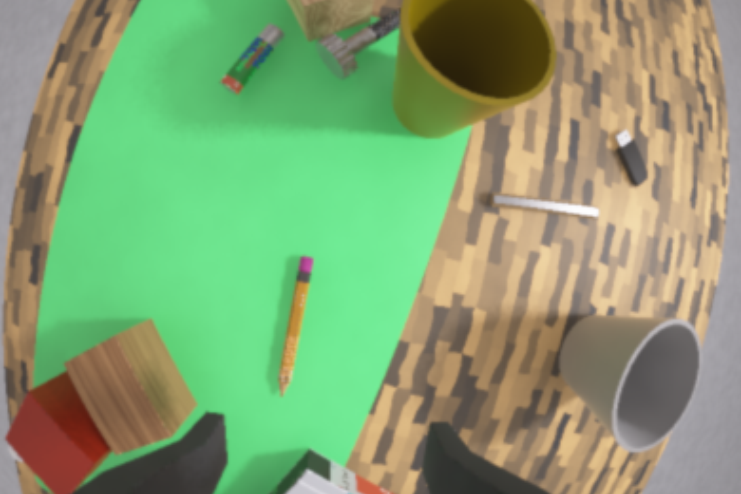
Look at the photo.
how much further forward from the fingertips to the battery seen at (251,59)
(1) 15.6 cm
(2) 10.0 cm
(2)
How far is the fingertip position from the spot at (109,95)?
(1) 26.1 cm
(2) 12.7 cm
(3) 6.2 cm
(1)
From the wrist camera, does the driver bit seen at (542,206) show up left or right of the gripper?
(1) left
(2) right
(2)
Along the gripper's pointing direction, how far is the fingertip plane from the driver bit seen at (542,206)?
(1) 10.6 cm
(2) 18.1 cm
(1)
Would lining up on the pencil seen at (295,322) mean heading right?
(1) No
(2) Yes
(1)
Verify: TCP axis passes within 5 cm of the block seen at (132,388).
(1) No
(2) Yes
(1)
